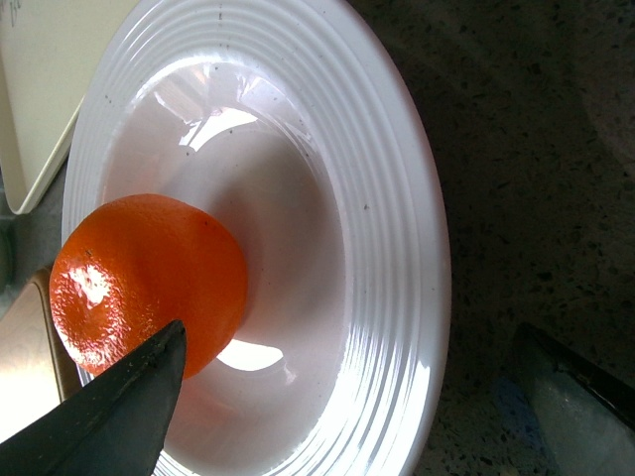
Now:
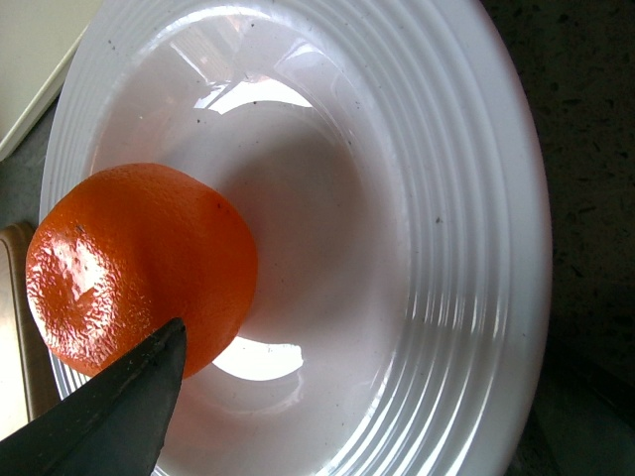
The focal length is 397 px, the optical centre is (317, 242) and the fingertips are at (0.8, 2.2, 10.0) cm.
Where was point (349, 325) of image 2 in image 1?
[326, 314]
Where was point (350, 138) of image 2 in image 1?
[306, 151]
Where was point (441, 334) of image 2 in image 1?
[378, 301]
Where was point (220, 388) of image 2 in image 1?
[227, 388]
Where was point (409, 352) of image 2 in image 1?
[358, 321]
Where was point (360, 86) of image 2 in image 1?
[299, 107]
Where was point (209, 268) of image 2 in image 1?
[199, 275]
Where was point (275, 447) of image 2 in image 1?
[272, 430]
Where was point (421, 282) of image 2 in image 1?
[360, 260]
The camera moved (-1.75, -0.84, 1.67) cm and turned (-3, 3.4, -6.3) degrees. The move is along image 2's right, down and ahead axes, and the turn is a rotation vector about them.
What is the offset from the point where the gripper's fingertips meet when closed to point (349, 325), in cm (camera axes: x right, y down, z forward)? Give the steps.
In image 1: (326, 314)
Lens distortion: small
Without the rotation = (326, 314) rotated by (3, -3.4, 6.3) degrees = (296, 292)
Disparity in x = 296 - 349 = -53 px
Pixels from centre = 296 - 317 = -21 px
Depth = (focal length × move right - pixels from centre × move ahead) / disparity = (397 × (-1.75) - (-21) × 1.67) / (-53) = (-694.75 - (-35.07)) / (-53) = -659.68 / (-53) = 12.4 cm
Right of the camera = (x - centre x) × depth / focal length = (349 - 317) × 12.4 / 397 = 1.0 cm
Down from the camera = (y - centre y) × depth / focal length = (325 - 242) × 12.4 / 397 = 2.6 cm
From the fingertips = (right, down, depth) - fingertips = (1.0, 2.6, 12.4) - (0.8, 2.2, 10.0) = (0.2, 0.4, 2.4) cm
Would closing now pinch that exact spot? no
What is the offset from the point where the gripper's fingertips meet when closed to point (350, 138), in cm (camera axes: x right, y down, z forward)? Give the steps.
In image 1: (306, 151)
Lens distortion: small
Without the rotation = (306, 151) rotated by (3, -3.4, 6.3) degrees = (293, 127)
Disparity in x = 293 - 350 = -57 px
Pixels from centre = 293 - 317 = -24 px
Depth = (focal length × move right - pixels from centre × move ahead) / disparity = (397 × (-1.75) - (-24) × 1.67) / (-57) = (-694.75 - (-40.08)) / (-57) = -654.67 / (-57) = 11.5 cm
Right of the camera = (x - centre x) × depth / focal length = (350 - 317) × 11.5 / 397 = 1.0 cm
Down from the camera = (y - centre y) × depth / focal length = (138 - 242) × 11.5 / 397 = -3.0 cm
From the fingertips = (right, down, depth) - fingertips = (1.0, -3.0, 11.5) - (0.8, 2.2, 10.0) = (0.2, -5.2, 1.5) cm
Would closing now pinch that exact spot? no
